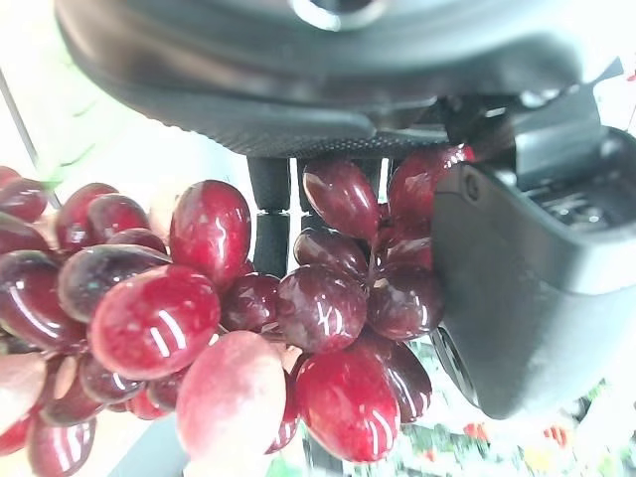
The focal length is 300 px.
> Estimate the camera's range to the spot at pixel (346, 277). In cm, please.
7.5
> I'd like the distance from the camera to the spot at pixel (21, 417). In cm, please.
8.1
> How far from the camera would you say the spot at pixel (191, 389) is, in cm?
6.3
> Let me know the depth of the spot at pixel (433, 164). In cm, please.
8.4
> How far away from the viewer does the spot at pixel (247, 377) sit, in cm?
6.5
